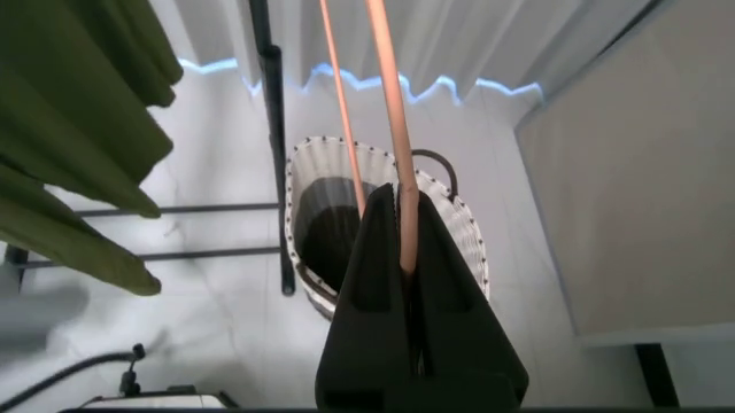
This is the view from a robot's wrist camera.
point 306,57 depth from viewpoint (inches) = 48.8
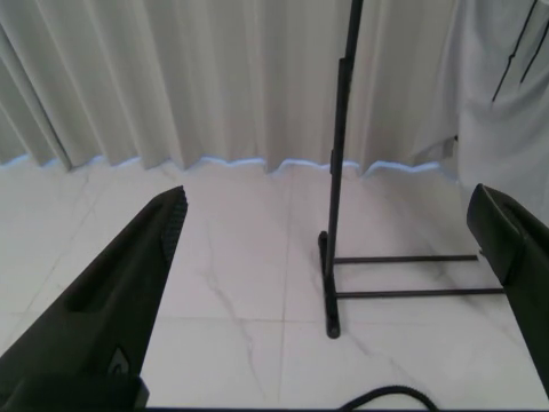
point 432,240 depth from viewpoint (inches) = 53.8
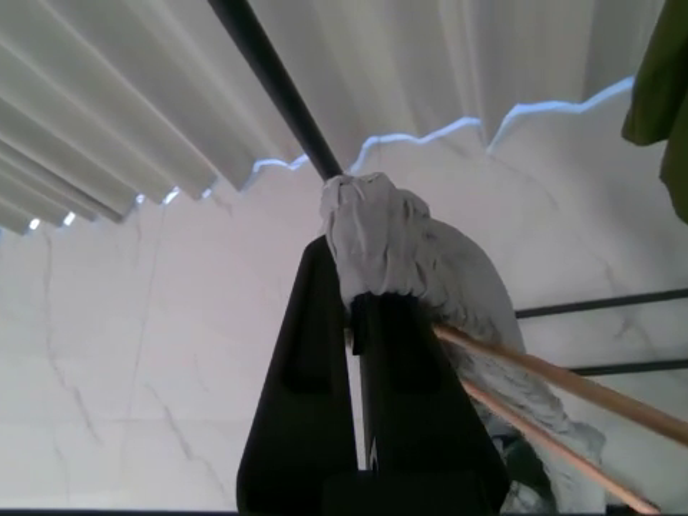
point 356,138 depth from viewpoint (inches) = 55.6
